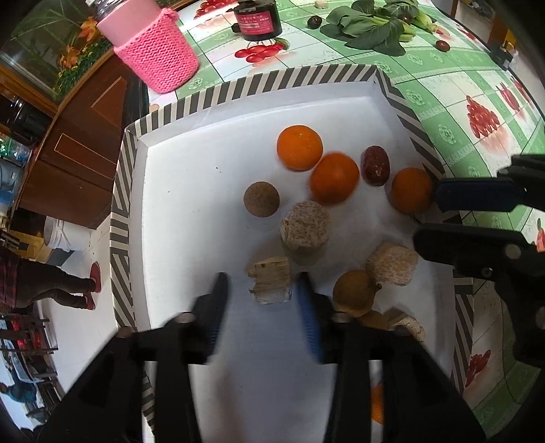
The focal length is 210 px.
Q: Does the tan block measure less than 43mm from side to side? Return a boolean.
A: true
Q: The tray seen at (191,191) to the tan block seen at (270,279), how far? (Unit: millimeters) A rough figure will do.
A: 93mm
Q: Out of the tan block and the tray, which is closer in?
A: the tan block
